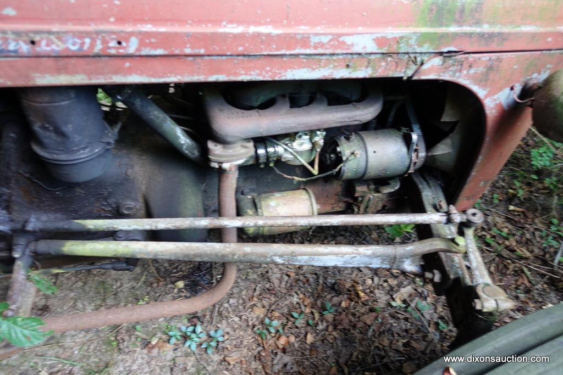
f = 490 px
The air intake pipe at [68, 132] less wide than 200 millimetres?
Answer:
yes
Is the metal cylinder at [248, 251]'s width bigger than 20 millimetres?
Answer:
yes
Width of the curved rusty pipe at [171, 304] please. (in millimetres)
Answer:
About 37 millimetres.
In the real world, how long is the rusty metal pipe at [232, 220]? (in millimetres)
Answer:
Around 988 millimetres long.
